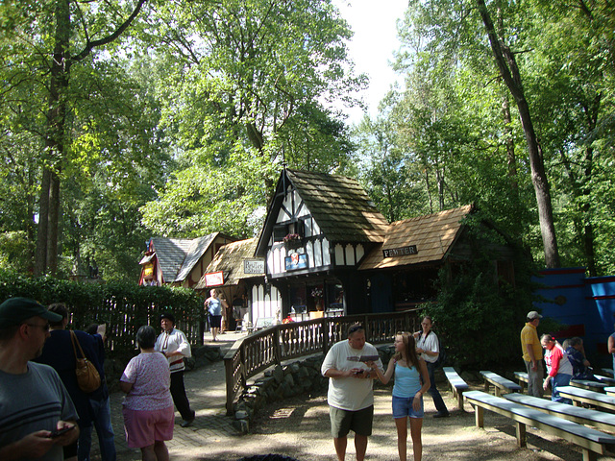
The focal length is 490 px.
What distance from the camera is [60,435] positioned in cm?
262

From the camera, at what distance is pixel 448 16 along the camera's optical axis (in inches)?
690

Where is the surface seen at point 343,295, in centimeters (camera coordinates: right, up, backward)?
(133, -239, -1805)

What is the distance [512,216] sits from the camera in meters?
18.4

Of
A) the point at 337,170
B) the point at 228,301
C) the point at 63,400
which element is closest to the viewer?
the point at 63,400

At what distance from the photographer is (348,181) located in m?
21.2

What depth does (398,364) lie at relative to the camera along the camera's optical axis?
22.0 feet

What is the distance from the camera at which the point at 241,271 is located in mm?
24703

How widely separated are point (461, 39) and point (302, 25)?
1198cm

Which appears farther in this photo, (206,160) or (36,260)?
(206,160)

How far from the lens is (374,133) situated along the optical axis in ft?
128

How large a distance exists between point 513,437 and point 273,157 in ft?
70.3

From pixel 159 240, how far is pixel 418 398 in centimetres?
2937

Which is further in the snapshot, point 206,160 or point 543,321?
point 206,160

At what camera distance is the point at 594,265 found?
22.6m

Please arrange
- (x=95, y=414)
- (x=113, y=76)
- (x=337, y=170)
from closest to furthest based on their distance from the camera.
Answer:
(x=95, y=414), (x=113, y=76), (x=337, y=170)

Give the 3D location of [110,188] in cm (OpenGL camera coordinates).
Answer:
(-703, 149, -1742)

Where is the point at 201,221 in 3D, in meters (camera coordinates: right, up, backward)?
(-5.71, 0.49, -26.33)

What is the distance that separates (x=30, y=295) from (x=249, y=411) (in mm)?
4982

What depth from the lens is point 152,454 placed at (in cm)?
520

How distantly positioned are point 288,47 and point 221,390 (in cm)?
1929

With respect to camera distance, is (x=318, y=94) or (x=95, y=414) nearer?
(x=95, y=414)

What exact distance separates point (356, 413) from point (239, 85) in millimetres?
21955
